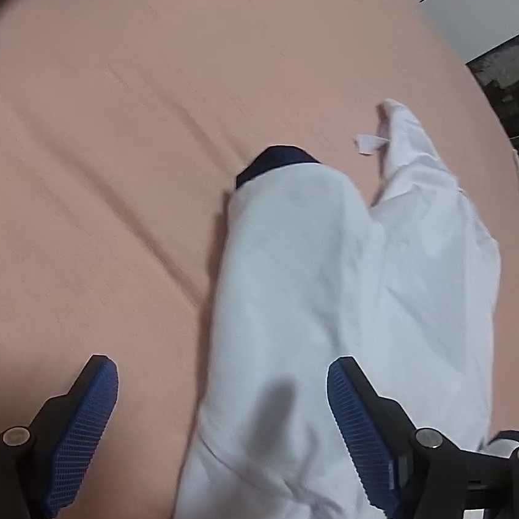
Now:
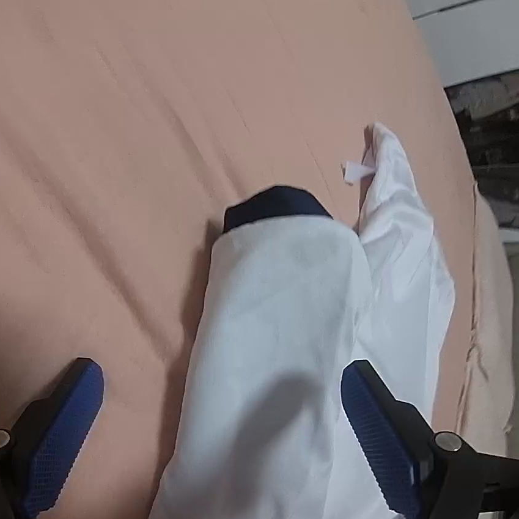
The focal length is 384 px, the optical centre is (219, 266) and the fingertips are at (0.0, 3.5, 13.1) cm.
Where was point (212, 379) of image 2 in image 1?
[234, 312]
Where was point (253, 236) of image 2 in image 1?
[254, 188]
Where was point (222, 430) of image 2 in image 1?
[247, 359]
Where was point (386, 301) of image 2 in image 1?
[415, 254]
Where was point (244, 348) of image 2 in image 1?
[257, 281]
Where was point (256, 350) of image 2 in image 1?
[269, 282]
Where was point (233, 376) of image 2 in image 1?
[251, 308]
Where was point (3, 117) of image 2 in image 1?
[42, 129]
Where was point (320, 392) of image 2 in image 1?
[334, 316]
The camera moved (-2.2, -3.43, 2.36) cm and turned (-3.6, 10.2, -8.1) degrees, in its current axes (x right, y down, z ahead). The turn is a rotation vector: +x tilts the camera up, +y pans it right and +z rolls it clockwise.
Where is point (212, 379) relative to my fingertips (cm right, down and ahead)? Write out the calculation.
Same point in image 1: (234, 312)
Lens distortion: small
Without the rotation = (234, 312) rotated by (3.6, -10.2, 8.1) degrees = (161, 285)
Parallax in y = 285 − 379 = -94 px
Pixels from centre = 285 − 266 = 19 px
Depth = (focal length × move down − pixels from centre × move ahead) / parallax = (384 × (-3.43) − 19 × 2.36) / (-94) = (-1317.12 − 44.84) / (-94) = -1361.96 / (-94) = 14.5 cm
Right of the camera = (x − centre x) × depth / focal length = (212 − 219) × 14.5 / 384 = -0.3 cm
Down from the camera = (y − centre y) × depth / focal length = (379 − 266) × 14.5 / 384 = 4.3 cm
From the fingertips = (right, down, depth) − fingertips = (-0.3, 4.3, 14.5) − (0.0, 3.5, 13.1) = (-0.3, 0.8, 1.4) cm
Between the fingers? maybe
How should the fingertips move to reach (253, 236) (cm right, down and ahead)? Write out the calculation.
Same point in image 1: (254, 188)
Lens distortion: small
Without the rotation = (254, 188) rotated by (3.6, -10.2, 8.1) degrees = (198, 164)
Parallax in y = 164 − 236 = -72 px
Pixels from centre = 164 − 266 = -102 px
Depth = (focal length × move down − pixels from centre × move ahead) / parallax = (384 × (-3.43) − (-102) × 2.36) / (-72) = (-1317.12 − (-240.72)) / (-72) = -1076.4 / (-72) = 15.0 cm
Right of the camera = (x − centre x) × depth / focal length = (253 − 219) × 15.0 / 384 = 1.3 cm
Down from the camera = (y − centre y) × depth / focal length = (236 − 266) × 15.0 / 384 = -1.2 cm
From the fingertips = (right, down, depth) − fingertips = (1.3, -1.2, 15.0) − (0.0, 3.5, 13.1) = (1.3, -4.7, 1.9) cm
Between the fingers? no
